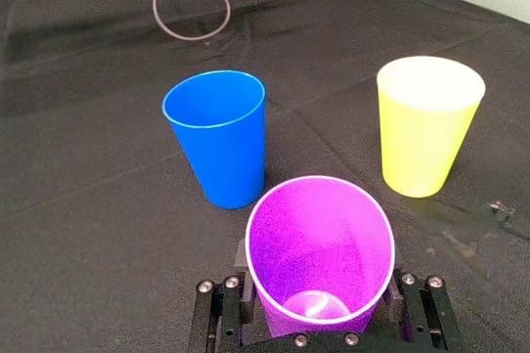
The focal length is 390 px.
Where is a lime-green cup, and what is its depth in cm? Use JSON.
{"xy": [427, 125], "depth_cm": 21.8}
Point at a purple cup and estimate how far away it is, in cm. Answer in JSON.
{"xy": [320, 252], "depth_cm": 18.9}
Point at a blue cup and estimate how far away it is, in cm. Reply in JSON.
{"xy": [218, 139], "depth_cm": 22.0}
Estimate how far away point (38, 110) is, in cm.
39.0
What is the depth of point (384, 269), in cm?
15.8
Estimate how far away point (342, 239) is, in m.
0.182
